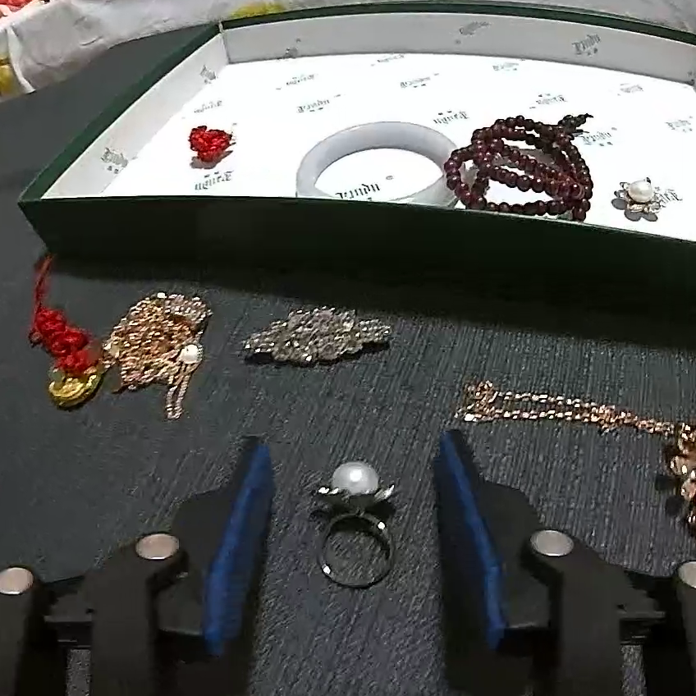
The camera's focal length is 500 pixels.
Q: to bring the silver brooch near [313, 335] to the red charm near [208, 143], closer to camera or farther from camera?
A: farther
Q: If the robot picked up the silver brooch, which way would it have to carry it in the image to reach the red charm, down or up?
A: up
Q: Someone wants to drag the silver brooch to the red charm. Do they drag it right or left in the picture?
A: left
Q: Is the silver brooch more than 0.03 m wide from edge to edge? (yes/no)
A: no
